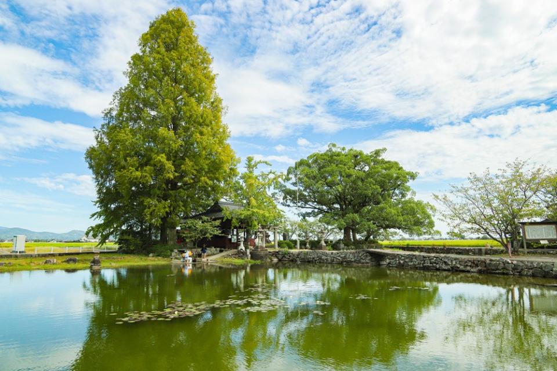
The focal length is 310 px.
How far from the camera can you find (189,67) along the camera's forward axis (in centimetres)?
2216

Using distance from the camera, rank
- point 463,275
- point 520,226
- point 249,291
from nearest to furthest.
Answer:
1. point 249,291
2. point 463,275
3. point 520,226

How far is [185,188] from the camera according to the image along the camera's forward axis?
2244cm

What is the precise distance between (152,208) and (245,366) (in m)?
16.9

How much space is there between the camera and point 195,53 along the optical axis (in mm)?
23234

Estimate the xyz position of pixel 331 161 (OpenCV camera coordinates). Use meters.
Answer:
(4.67, -2.09, 27.66)

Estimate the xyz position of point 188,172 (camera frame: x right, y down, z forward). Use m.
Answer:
(-6.02, -0.90, 21.11)

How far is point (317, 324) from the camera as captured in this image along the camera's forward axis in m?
6.54

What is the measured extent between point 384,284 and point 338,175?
14.6 metres

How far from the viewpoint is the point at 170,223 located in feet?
73.2

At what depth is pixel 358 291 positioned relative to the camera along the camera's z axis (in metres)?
10.8

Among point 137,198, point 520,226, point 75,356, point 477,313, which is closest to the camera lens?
point 75,356

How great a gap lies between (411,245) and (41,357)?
25075 mm

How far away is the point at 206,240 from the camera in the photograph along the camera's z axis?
1097 inches

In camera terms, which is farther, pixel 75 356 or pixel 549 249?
pixel 549 249

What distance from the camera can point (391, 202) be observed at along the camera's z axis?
25016 millimetres

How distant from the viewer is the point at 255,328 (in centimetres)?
624

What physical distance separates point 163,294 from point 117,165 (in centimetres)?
1469

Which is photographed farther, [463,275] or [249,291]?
[463,275]

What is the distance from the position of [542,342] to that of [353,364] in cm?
374

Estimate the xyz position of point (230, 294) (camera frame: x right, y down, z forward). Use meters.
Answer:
(-1.48, 3.38, 9.74)

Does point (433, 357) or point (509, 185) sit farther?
point (509, 185)

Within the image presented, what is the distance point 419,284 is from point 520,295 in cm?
333
